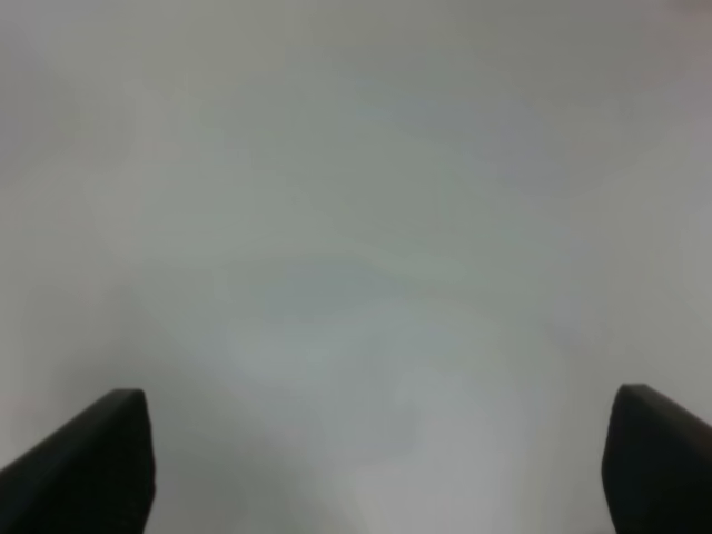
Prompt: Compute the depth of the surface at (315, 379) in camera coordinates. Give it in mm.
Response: ~243 mm

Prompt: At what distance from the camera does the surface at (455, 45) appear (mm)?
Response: ~213 mm

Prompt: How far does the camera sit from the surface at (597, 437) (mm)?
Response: ~250 mm

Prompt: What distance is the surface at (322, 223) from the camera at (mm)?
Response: ~228 mm

